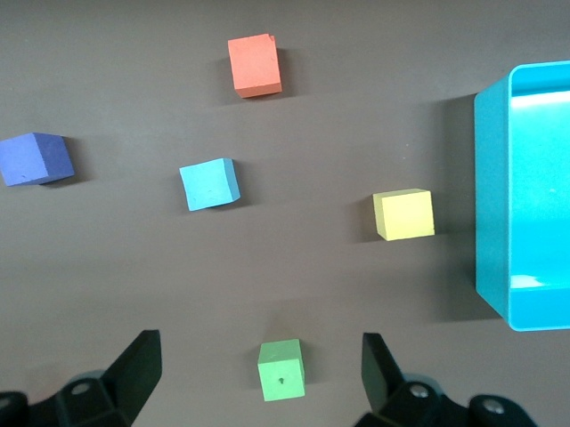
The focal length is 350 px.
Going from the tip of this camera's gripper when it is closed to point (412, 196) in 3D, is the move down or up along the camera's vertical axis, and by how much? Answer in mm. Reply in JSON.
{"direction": "up", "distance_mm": 85}

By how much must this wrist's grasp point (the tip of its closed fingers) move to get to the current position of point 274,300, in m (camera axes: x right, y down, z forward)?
(-0.009, 0.075, 0.382)

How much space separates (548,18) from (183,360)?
29.34 inches

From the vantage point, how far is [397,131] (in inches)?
19.80

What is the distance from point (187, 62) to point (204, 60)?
2.5cm

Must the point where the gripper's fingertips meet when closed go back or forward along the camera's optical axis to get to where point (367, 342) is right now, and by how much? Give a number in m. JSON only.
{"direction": "back", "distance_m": 0.025}

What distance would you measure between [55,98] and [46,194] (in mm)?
148

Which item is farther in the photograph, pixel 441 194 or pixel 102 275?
pixel 102 275

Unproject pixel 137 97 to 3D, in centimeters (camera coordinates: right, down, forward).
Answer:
(-22.2, -17.5, 50.9)

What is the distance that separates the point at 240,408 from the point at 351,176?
42.5cm

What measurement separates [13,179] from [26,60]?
186mm

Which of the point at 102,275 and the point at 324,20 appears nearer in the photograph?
the point at 324,20

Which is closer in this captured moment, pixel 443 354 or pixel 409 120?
pixel 409 120

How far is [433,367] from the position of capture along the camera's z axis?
1.813 feet

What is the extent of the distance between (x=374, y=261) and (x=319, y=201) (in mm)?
126

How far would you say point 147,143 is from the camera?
20.39 inches

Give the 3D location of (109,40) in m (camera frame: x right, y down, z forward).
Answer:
(-0.261, -0.256, 0.499)

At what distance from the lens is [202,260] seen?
1.774 feet

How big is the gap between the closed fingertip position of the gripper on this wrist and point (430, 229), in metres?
0.36

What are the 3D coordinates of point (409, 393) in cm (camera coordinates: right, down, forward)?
(3.7, 5.4, 10.3)

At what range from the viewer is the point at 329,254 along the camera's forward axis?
20.96 inches

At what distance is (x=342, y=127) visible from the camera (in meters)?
0.51

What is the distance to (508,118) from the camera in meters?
0.40

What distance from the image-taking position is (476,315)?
53.8 cm

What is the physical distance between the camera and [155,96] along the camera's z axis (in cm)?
50.8
